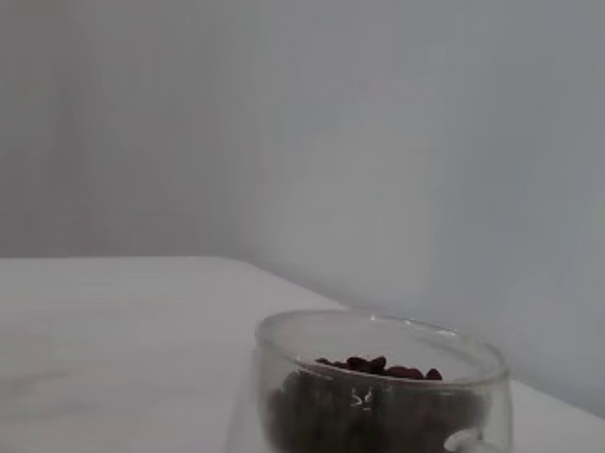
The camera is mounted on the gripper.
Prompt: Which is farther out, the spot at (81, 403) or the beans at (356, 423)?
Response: spot at (81, 403)

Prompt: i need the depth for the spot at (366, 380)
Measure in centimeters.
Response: 36

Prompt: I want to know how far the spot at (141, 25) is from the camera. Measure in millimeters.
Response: 916

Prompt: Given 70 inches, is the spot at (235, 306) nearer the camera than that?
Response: yes

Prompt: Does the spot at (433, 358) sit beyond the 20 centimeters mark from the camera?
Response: yes

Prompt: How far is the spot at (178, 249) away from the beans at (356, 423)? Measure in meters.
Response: 0.55

